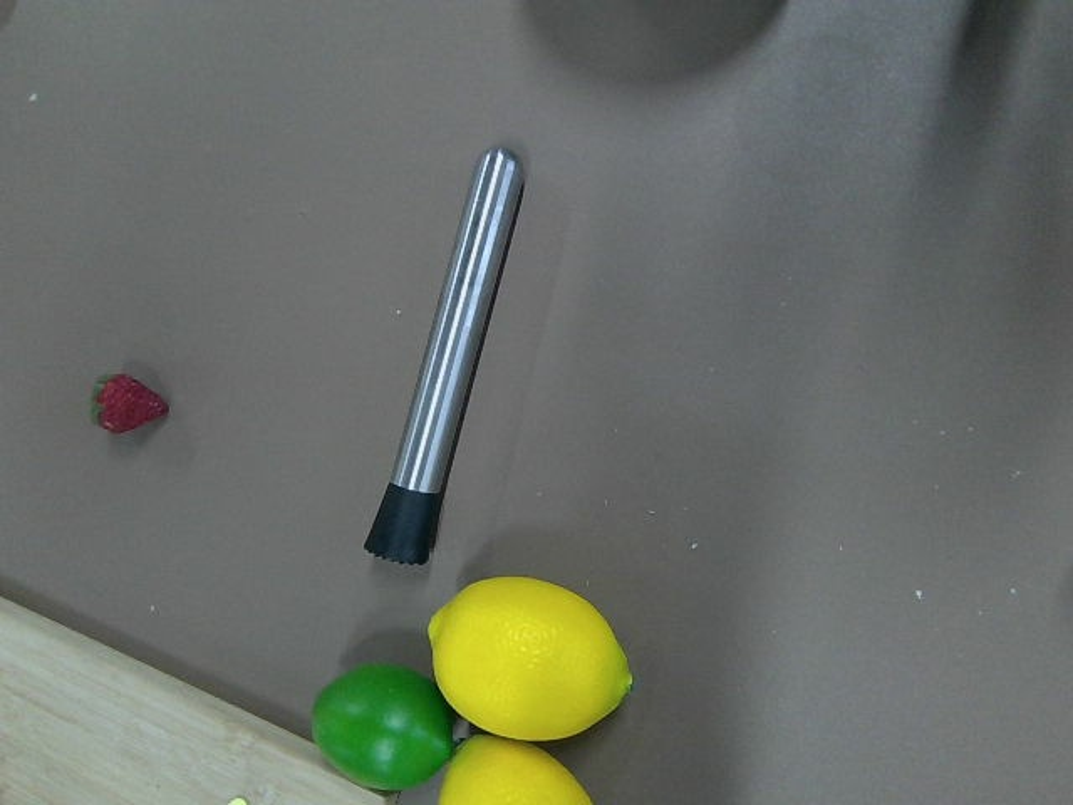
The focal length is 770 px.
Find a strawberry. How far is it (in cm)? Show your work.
Position in the image: (124, 403)
Edge pixels: (129, 376), (129, 430)
Apparent size = 430 - 376 = 54 px
Physical size ~ 2.9 cm
Depth = focal length * physical size / apparent size = 770 * 2.9 / 54 = 41.4 cm
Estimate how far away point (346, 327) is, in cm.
41.1
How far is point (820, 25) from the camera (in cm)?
36.0
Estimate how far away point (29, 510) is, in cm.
45.8
